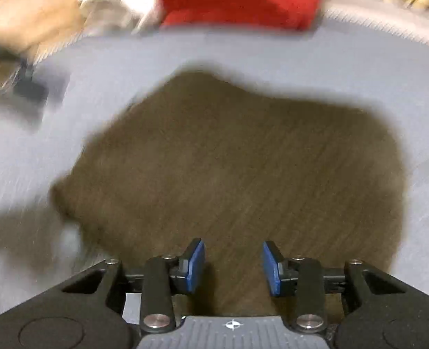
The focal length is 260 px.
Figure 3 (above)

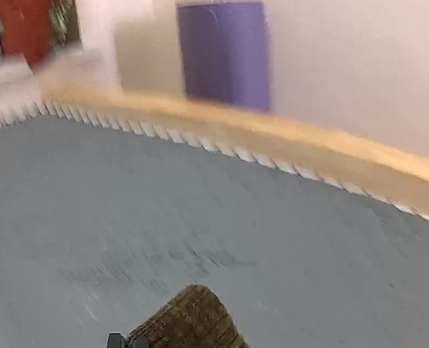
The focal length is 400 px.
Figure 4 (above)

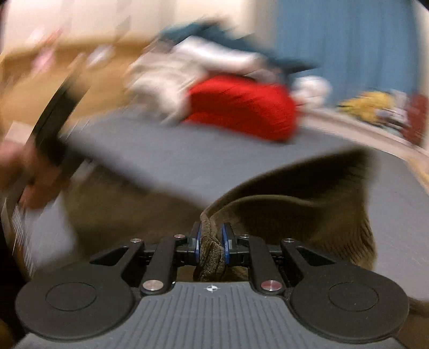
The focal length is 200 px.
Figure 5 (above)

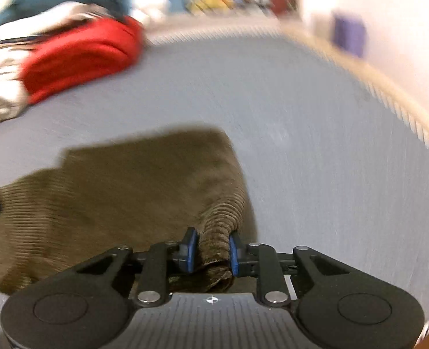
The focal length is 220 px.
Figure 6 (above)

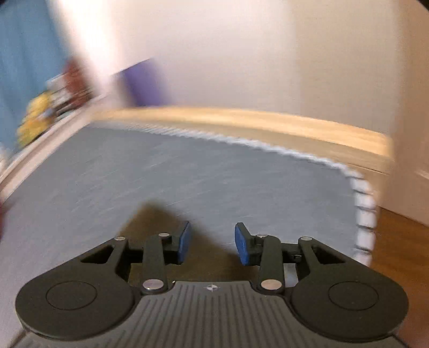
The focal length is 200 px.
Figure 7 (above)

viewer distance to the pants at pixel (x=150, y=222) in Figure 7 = 34.5 cm
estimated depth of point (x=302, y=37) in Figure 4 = 88.3 cm
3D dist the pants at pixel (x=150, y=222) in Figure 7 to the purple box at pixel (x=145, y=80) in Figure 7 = 95.3 cm
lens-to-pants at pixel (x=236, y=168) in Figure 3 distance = 20.7 cm
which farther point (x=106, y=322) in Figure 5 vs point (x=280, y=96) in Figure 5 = point (x=280, y=96) in Figure 5
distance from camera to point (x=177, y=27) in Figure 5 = 113.8 cm
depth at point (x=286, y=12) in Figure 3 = 68.6 cm
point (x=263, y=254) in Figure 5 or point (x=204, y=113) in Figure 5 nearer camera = point (x=263, y=254) in Figure 5
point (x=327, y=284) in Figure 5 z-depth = 5.3 cm
